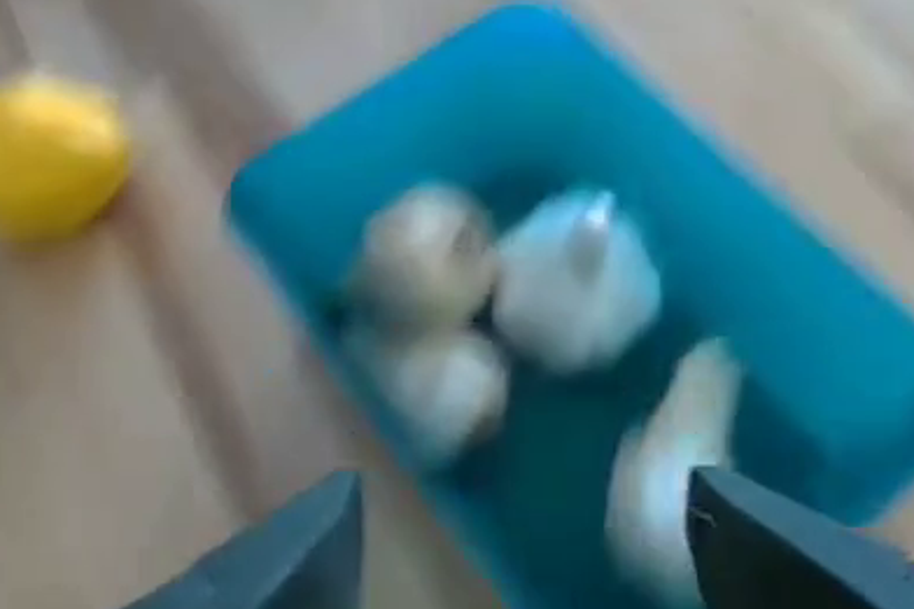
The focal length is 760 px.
Input: Bucketing x into two bins where bin 0 is the left half, which does the yellow lemon fall in, column 0 or column 1?
Output: column 0
Input: Does moving the whitish garlic bulb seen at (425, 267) rightward, as the camera sees it, eat into the gap between it and the yellow lemon?
Output: no
Input: If y coordinates were measured upward from the bottom edge of the photo, which of the whitish garlic bulb or the yellow lemon would have the larger y?
Output: the yellow lemon
